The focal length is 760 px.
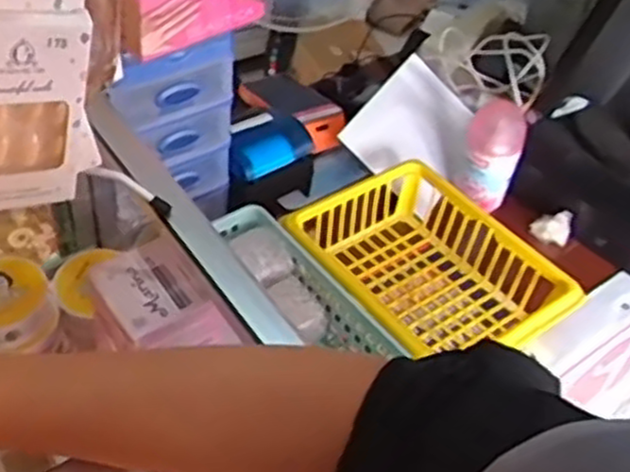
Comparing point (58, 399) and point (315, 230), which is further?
point (315, 230)

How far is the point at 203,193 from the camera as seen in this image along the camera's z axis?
82.7 cm

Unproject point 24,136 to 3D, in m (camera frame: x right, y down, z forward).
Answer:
(-0.158, -0.054, 0.404)

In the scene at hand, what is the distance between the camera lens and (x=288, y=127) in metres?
0.866

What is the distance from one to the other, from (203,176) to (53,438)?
0.466 metres

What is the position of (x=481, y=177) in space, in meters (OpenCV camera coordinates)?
(0.196, -0.069, 0.904)

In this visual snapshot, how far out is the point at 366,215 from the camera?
2.889 feet

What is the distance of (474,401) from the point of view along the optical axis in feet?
1.304

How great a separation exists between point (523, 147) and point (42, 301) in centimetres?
54.8

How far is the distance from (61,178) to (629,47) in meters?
0.634

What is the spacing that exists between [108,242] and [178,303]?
0.897 ft

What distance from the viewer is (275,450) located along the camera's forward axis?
0.402 metres

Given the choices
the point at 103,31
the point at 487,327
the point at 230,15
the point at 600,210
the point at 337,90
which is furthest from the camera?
the point at 337,90

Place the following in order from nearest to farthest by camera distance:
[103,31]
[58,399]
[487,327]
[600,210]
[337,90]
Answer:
[58,399] → [103,31] → [487,327] → [600,210] → [337,90]

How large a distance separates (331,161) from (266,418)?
609 mm

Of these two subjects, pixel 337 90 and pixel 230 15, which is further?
pixel 337 90

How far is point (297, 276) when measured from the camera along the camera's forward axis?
0.756 m

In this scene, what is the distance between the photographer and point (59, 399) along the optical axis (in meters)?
0.388

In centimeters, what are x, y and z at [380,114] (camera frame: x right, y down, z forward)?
(7.8, -14.7, 91.8)

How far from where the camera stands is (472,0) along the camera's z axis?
2558mm

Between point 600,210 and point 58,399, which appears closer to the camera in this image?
point 58,399

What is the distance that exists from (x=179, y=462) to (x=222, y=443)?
0.081 ft

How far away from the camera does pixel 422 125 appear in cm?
96.2
